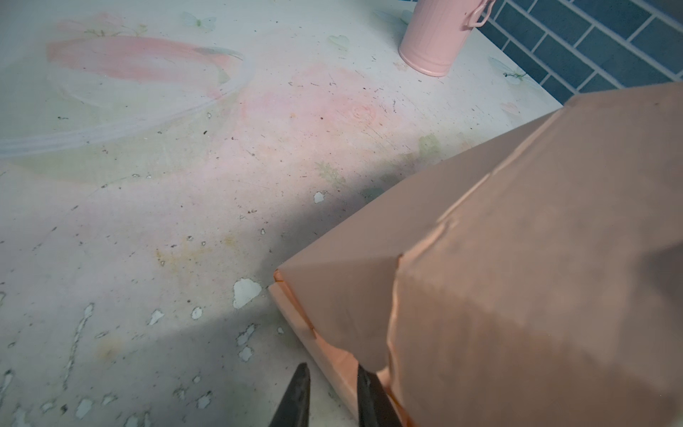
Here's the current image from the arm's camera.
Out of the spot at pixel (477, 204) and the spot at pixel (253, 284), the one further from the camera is the spot at pixel (253, 284).
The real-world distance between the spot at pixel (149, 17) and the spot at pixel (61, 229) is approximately 28.2 cm.
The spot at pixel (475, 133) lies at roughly 34.3 cm from the camera.
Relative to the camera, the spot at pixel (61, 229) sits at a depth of 16.6 cm.
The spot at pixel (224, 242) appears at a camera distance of 18.7 cm.
